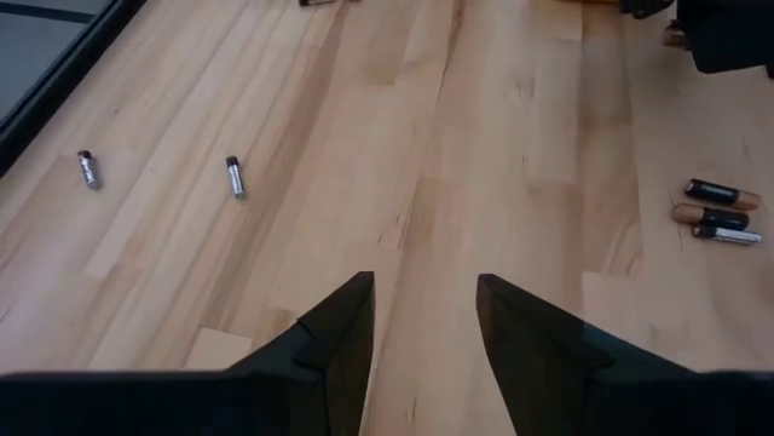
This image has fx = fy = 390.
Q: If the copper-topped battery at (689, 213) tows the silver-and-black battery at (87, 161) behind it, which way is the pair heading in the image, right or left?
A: right
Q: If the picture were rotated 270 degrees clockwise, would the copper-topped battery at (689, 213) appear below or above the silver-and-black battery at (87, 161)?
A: above
